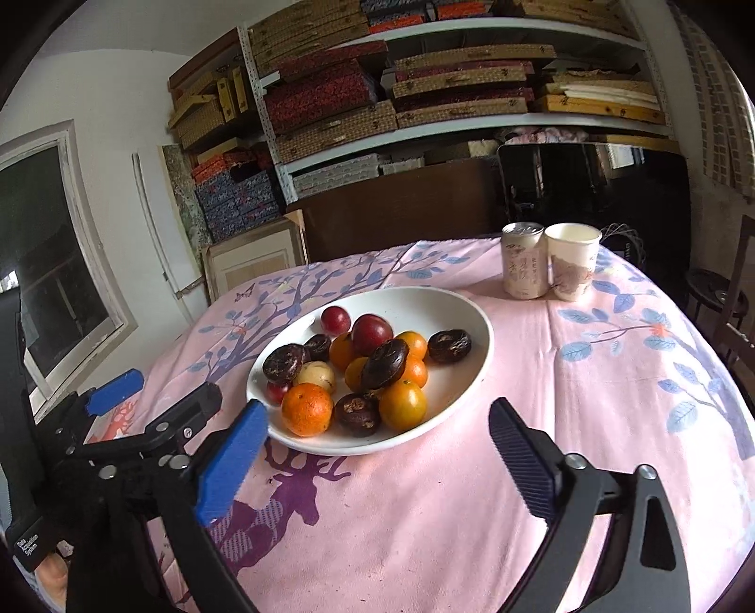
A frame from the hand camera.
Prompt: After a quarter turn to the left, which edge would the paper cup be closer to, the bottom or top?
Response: top

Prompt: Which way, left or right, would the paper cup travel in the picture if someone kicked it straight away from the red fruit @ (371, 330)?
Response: right

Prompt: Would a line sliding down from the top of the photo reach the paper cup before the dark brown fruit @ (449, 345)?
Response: yes

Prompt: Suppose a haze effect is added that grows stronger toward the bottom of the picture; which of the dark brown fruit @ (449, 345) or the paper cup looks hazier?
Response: the dark brown fruit

